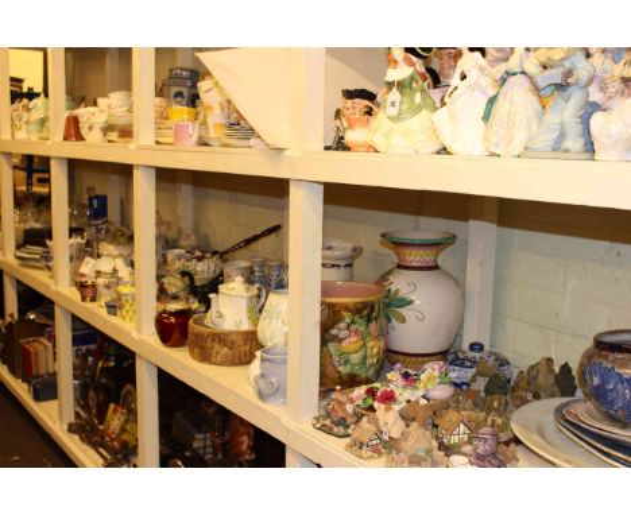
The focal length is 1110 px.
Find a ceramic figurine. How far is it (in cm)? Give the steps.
Pixel: (513, 104)
Endpoints: (506, 155), (519, 49)
Size in the image = √((519 − 506)² + (155 − 49)²) = 107 px
Actual size ≈ 20.1 cm
Distance from the camera = focal length × actual size / size in the image = 1110 × 20.1 / 107 = 208.5 cm
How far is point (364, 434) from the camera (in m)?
2.334
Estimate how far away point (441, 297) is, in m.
2.741
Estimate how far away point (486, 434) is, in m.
2.254
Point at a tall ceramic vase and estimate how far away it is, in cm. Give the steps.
Pixel: (421, 298)
Endpoints: (419, 231), (421, 366)
Size in the image = √((421 − 419)² + (366 − 231)²) = 135 px
Actual size ≈ 33.6 cm
Distance from the camera = focal length × actual size / size in the image = 1110 × 33.6 / 135 = 276.3 cm
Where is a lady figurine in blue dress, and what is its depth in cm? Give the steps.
Pixel: (564, 99)
Endpoints: (560, 148), (568, 47)
Size in the image = √((568 − 560)² + (148 − 47)²) = 101 px
Actual size ≈ 18.5 cm
Distance from the camera = focal length × actual size / size in the image = 1110 × 18.5 / 101 = 203.3 cm
